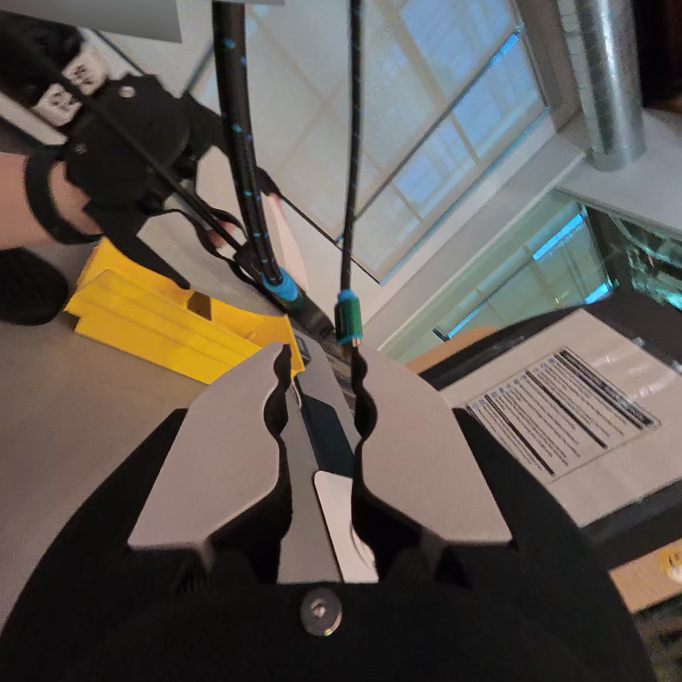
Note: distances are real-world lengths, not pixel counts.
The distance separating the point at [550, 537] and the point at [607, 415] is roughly 0.40 m.
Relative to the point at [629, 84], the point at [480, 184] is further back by 0.90 m.
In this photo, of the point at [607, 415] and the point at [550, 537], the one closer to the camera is the point at [550, 537].
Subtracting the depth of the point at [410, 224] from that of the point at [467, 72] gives -0.60 m.
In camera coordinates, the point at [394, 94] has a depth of 2.82 m.
